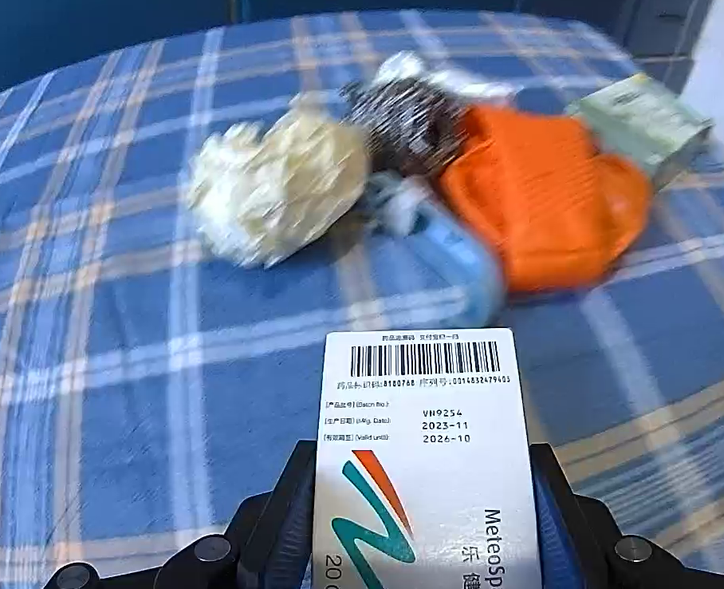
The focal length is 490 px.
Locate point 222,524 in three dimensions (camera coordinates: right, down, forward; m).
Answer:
(-0.042, 0.065, 0.127)

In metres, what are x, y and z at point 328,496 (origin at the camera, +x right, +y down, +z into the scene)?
(-0.008, 0.043, 0.100)

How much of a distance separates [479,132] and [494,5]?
660 mm

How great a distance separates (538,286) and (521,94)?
0.523 ft

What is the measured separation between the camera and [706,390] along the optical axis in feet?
0.473

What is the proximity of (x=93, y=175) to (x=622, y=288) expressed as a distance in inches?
10.18

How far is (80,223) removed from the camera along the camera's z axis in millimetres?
206

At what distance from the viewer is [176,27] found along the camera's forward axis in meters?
0.488

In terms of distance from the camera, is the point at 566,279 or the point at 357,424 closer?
the point at 357,424

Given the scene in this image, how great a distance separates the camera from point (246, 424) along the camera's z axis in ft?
0.480

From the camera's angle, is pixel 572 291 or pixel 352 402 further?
pixel 572 291

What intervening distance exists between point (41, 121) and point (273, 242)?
25.2cm

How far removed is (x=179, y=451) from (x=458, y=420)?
88mm

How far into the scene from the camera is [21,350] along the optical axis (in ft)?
0.539

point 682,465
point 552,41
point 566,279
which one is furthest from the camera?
point 552,41

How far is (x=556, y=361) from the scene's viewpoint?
6.13 inches

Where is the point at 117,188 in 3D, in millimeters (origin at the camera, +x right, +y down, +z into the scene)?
(-122, -53, 219)

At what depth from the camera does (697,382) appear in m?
0.146

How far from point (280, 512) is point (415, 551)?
0.029 m

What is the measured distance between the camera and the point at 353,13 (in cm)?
34.6

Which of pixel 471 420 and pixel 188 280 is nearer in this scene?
pixel 471 420

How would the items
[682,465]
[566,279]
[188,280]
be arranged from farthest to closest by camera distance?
[188,280] > [566,279] > [682,465]

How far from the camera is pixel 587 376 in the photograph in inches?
5.98
